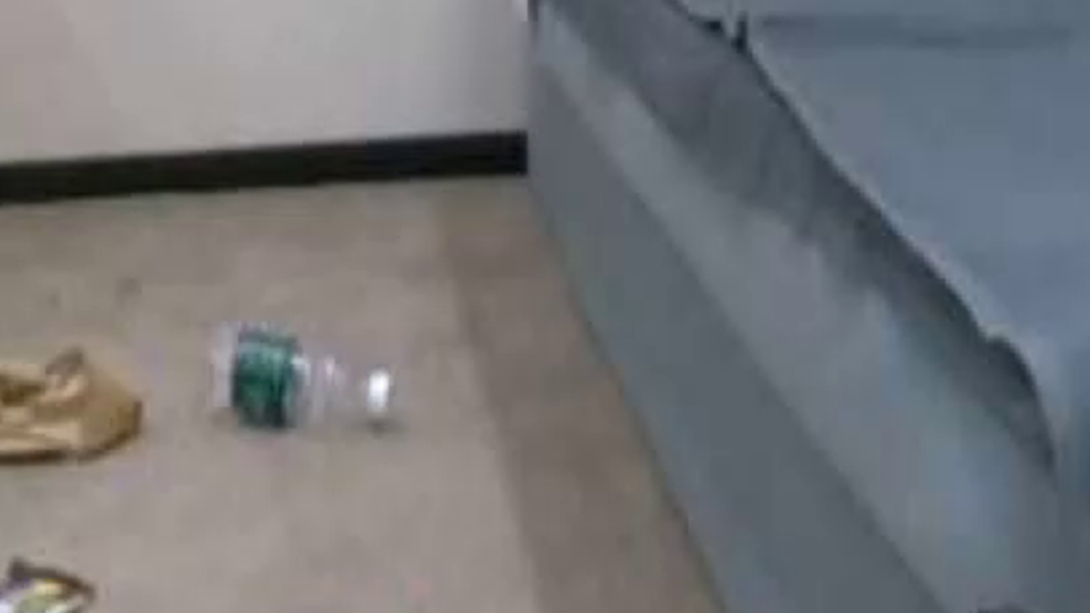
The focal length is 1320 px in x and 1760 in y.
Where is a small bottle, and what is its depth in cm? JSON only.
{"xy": [274, 384], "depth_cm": 118.2}
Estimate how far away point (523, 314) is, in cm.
140.5
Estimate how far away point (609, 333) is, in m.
1.222
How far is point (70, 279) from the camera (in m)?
1.573
